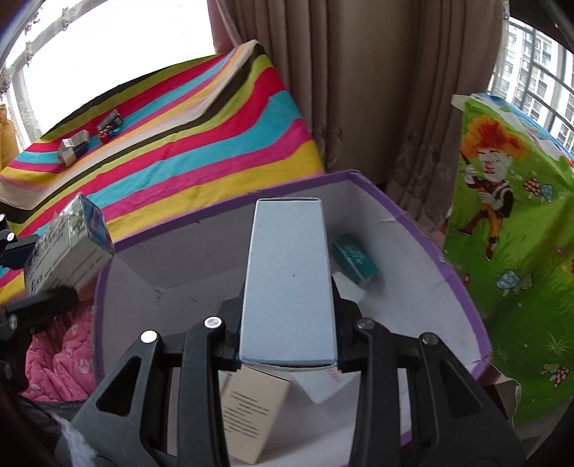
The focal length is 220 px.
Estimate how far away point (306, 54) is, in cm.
45.5
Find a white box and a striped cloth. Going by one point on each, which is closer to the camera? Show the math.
White box: pixel (287, 322), depth: about 7.7 cm
Striped cloth: pixel (212, 130), depth: about 34.3 cm
Depths: 7.7 < 34.3
Answer: white box
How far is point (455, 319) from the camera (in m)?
0.14
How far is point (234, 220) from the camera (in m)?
0.23
